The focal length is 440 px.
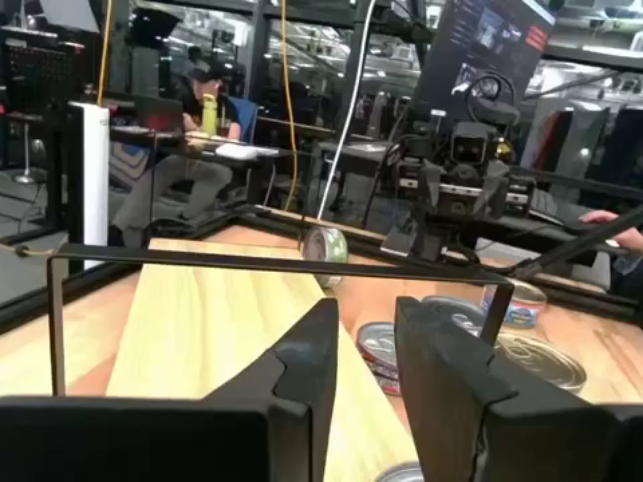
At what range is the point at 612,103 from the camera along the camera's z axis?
10.097 ft

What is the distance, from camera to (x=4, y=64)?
215.7cm

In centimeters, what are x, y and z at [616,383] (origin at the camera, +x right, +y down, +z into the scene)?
(34.1, 16.5, 49.1)

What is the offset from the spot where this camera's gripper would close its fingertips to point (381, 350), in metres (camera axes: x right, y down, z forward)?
(0.046, 0.083, 0.301)

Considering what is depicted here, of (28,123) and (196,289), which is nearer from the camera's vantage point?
(196,289)

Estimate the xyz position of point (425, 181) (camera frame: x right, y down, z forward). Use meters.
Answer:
(0.143, -0.082, 0.597)

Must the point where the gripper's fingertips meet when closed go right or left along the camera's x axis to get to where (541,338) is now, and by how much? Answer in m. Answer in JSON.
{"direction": "right", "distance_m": 0.283}

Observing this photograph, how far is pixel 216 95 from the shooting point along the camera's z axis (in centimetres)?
258.1

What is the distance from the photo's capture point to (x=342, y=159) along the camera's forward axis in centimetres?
109.1

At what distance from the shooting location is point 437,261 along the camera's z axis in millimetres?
746

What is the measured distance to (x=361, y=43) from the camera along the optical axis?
1035 mm

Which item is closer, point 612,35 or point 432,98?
point 432,98

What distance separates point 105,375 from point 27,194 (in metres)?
3.662

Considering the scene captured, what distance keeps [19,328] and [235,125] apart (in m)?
2.400

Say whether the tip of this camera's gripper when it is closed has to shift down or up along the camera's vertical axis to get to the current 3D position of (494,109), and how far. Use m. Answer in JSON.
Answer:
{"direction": "up", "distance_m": 0.210}

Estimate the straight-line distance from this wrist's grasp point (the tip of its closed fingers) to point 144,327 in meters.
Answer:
0.290

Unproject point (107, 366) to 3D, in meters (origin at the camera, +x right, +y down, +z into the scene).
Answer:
(-0.177, 0.104, 0.358)

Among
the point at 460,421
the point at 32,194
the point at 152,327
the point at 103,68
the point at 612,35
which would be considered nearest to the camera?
the point at 460,421

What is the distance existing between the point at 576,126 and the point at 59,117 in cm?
336.0

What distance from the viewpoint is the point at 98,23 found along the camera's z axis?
339.7cm

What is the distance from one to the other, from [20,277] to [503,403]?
2.567 metres

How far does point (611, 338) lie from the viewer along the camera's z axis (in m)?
0.613

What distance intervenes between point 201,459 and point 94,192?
209.3 cm

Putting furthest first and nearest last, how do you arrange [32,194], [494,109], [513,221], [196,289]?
1. [32,194]
2. [513,221]
3. [494,109]
4. [196,289]

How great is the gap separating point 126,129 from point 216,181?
763mm

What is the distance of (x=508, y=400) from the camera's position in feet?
0.196

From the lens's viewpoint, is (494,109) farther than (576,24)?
No
